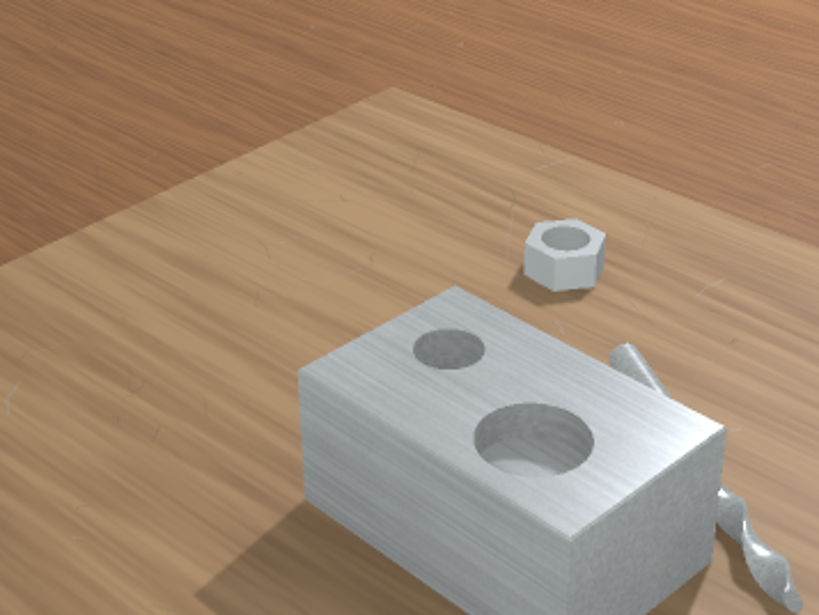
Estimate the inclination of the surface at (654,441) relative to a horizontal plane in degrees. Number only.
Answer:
0
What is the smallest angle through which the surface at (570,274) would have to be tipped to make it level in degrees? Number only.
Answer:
90
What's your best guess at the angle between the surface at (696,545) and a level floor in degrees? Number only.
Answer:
90
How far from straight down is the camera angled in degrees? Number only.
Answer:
57
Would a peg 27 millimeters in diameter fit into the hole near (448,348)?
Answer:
no
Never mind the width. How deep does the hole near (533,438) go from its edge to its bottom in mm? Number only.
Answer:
8
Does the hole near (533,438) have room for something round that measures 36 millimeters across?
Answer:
no
